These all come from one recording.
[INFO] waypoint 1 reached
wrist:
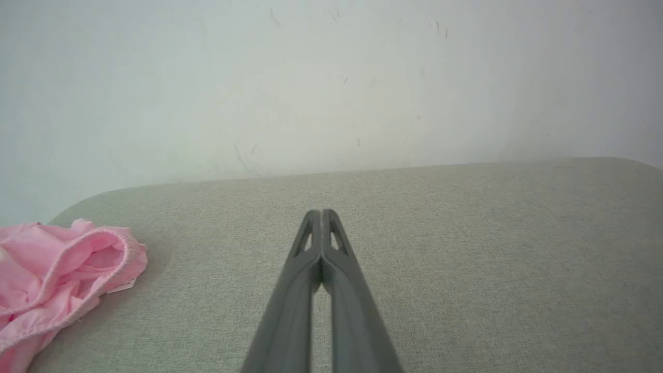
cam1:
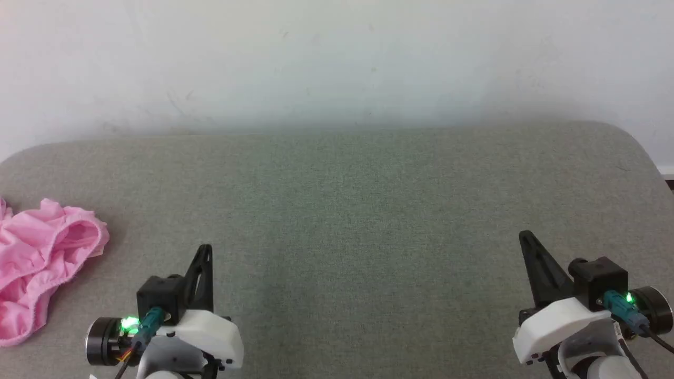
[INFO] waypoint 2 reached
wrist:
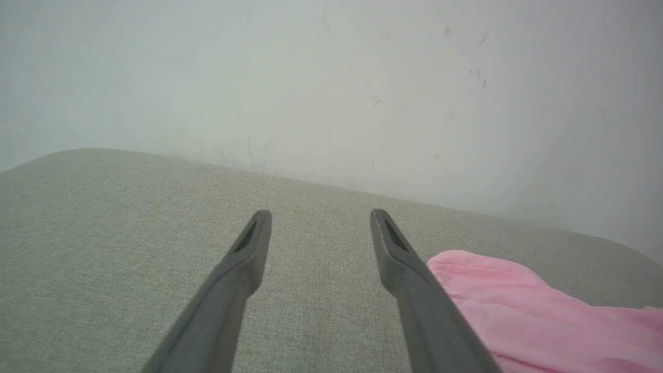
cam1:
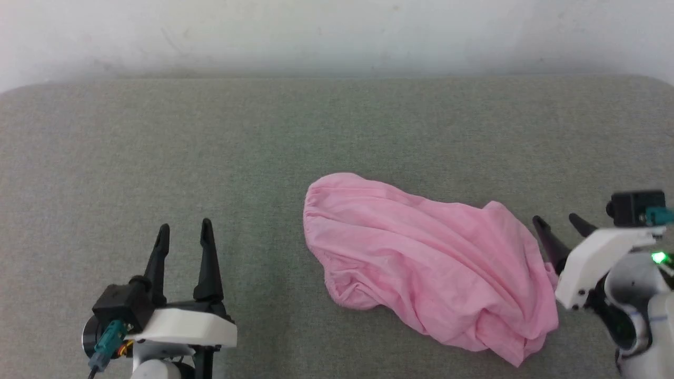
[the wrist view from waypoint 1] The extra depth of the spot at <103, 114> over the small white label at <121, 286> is 24.6 cm.
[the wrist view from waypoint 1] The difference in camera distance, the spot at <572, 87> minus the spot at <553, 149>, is -8.5 cm.
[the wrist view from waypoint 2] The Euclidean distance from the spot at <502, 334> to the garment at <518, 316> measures 2.1 cm.
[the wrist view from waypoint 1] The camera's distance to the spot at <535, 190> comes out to 34.9 cm.
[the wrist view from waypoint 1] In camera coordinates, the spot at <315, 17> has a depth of 42.2 cm.
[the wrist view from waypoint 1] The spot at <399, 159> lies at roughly 59.2 cm from the camera.
